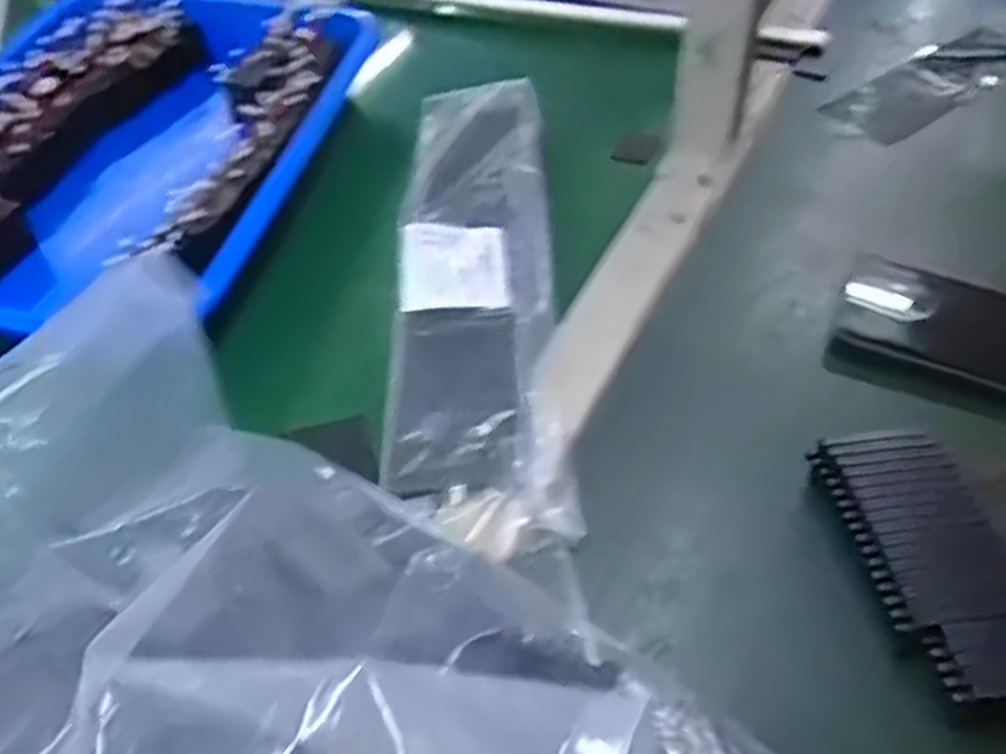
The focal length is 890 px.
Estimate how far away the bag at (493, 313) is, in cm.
53.4
